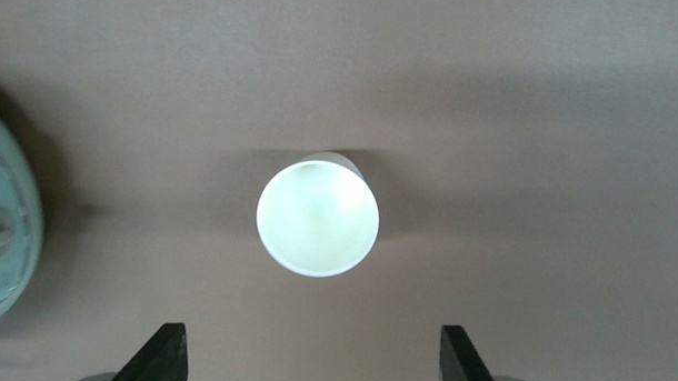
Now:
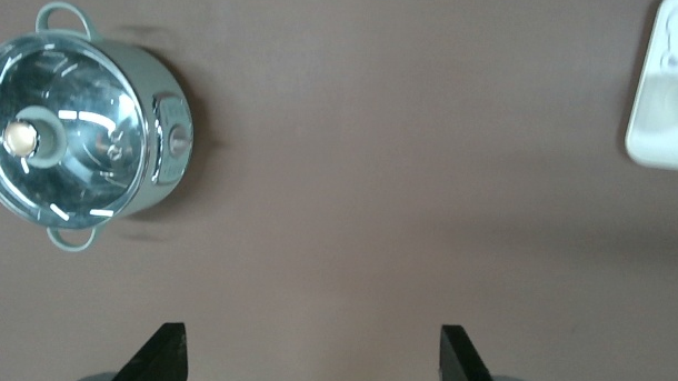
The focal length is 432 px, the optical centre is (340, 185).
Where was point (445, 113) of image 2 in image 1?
[487, 139]
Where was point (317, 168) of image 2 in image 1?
hidden
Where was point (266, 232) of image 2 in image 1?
[194, 344]
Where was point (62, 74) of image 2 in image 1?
out of view
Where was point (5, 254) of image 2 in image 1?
out of view
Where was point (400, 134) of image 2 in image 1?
[410, 179]
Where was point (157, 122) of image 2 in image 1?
out of view
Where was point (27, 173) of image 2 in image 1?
out of view
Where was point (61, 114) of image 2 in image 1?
out of view
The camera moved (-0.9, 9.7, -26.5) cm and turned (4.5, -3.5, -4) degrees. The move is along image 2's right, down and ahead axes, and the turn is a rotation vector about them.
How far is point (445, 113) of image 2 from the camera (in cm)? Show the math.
Match in image 1: (487, 139)
Lens distortion: small
Without the rotation = (487, 139) rotated by (-4.5, 3.5, 4) degrees = (518, 184)
Shift in x = 518 − 445 = 73 px
Pixels from centre = 518 − 340 = 178 px
Depth = (focal length × move right − pixels from centre × move ahead) ÷ shift = (432 × (-0.9) − 178 × (-26.5)) ÷ 73 = (-388.8 − (-4717)) ÷ 73 = 4328.2 ÷ 73 = 59.3 cm
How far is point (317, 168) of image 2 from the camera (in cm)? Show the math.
Match in image 1: hidden, so can't triangulate
Depth by eye ≈ 62.8 cm
